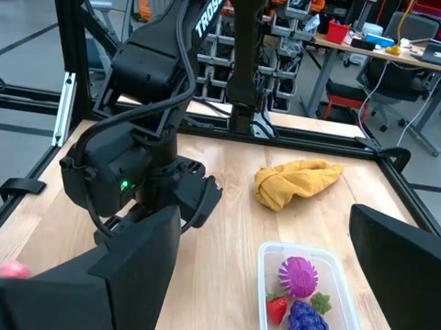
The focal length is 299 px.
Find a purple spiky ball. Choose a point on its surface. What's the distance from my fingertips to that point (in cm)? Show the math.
Where the fingertips would meet: at (263, 217), depth: about 10.9 cm
Purple spiky ball: at (298, 273), depth: about 40.3 cm
Ahead = object depth - fingertip depth = 40.3 - 10.9 = 29.4 cm
Right of the fingertips: about 7.5 cm
Down from the fingertips: about 12.7 cm
Straight-line distance = sqrt(ahead^2 + right^2 + down^2) = sqrt(29.4^2 + 7.5^2 + 12.7^2) = 32.9 cm
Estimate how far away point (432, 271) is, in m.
0.067
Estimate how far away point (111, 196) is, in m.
0.255
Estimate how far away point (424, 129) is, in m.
2.917
